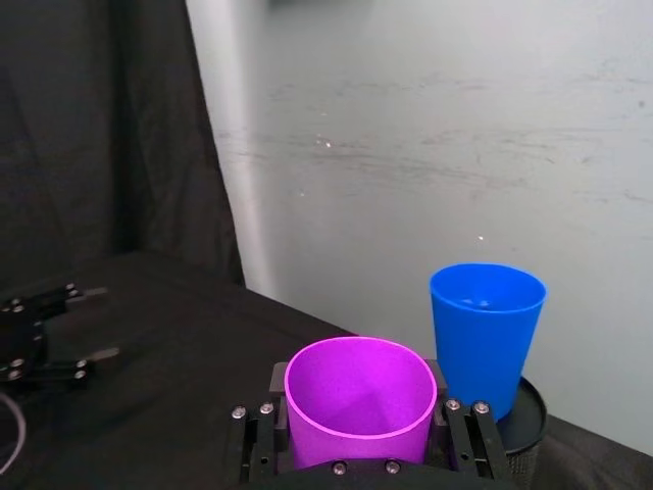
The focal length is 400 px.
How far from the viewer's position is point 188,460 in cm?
33.9

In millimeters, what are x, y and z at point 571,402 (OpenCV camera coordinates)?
(408, 261, 660)

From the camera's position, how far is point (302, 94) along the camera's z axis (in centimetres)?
81.2

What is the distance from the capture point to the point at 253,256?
1101 millimetres

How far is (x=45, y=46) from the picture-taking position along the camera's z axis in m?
0.66

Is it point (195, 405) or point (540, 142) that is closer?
point (195, 405)

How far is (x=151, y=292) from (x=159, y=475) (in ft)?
1.20

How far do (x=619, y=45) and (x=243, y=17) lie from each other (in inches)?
27.05

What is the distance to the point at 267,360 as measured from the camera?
1.518ft

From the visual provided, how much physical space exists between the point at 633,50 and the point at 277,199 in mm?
702

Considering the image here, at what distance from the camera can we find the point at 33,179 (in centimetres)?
69.5

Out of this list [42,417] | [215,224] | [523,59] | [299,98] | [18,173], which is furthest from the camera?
[215,224]

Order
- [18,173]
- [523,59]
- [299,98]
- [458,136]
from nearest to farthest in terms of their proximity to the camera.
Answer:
[523,59] → [458,136] → [18,173] → [299,98]

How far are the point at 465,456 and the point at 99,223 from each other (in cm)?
82.1

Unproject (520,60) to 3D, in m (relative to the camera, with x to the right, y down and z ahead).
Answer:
(0.269, -0.255, 0.548)

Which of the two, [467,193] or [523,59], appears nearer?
[523,59]

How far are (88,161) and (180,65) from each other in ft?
0.89

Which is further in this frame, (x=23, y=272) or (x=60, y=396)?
(x=23, y=272)

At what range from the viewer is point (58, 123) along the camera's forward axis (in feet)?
2.29

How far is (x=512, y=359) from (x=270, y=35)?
801 mm

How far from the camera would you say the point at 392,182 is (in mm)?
743

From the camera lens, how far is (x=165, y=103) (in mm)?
837

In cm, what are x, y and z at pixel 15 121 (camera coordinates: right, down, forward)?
(-51.6, -20.6, 66.2)
